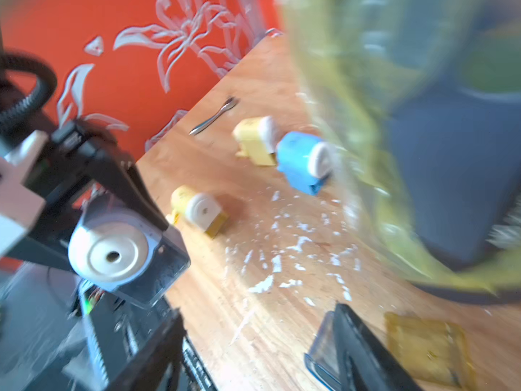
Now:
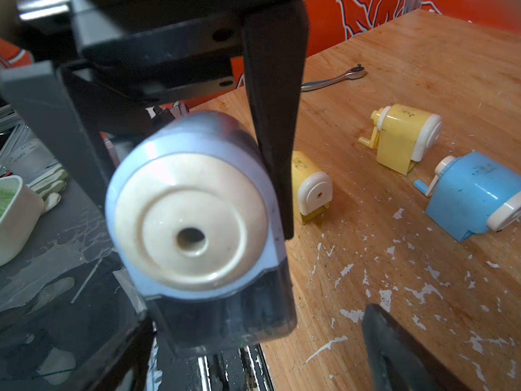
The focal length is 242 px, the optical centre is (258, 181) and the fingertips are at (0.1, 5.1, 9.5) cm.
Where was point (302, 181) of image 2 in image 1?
[186, 206]
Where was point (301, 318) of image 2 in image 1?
[223, 311]
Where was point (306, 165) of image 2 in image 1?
[187, 194]
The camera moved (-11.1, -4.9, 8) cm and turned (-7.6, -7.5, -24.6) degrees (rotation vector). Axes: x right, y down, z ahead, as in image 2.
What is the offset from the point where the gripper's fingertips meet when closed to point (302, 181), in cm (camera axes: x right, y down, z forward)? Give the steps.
Same point in image 1: (186, 206)
Lens distortion: small
Without the rotation = (186, 206) rotated by (7.6, 7.5, 24.6) degrees = (221, 150)
Shift in x = 221 − 302 = -81 px
Pixels from centre = 221 − 258 = -37 px
Depth = (focal length × move right − pixels from centre × move ahead) ÷ shift = (242 × (-11.1) − (-37) × 8) ÷ (-81) = (-2686.2 − (-296)) ÷ (-81) = -2390.2 ÷ (-81) = 29.5 cm
Right of the camera = (x − centre x) × depth ÷ focal length = (302 − 258) × 29.5 ÷ 242 = 5.4 cm
Down from the camera = (y − centre y) × depth ÷ focal length = (181 − 181) × 29.5 ÷ 242 = 0.0 cm
Offset = (right, down, depth) − fingertips = (5.4, 0.0, 29.5) − (0.1, 5.1, 9.5) = (5.3, -5.1, 20.0) cm
Between the fingers? no
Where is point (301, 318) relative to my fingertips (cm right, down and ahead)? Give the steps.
Same point in image 1: (223, 311)
Lens distortion: small
Without the rotation = (223, 311) rotated by (7.6, 7.5, 24.6) degrees = (215, 253)
Shift in x = 215 − 301 = -86 px
Pixels from centre = 215 − 258 = -43 px
Depth = (focal length × move right − pixels from centre × move ahead) ÷ shift = (242 × (-11.1) − (-43) × 8) ÷ (-86) = (-2686.2 − (-344)) ÷ (-86) = -2342.2 ÷ (-86) = 27.2 cm
Right of the camera ≈ 4.9 cm
Down from the camera ≈ 14.3 cm
Offset = (right, down, depth) − fingertips = (4.9, 14.3, 27.2) − (0.1, 5.1, 9.5) = (4.8, 9.2, 17.7) cm
Between the fingers? no
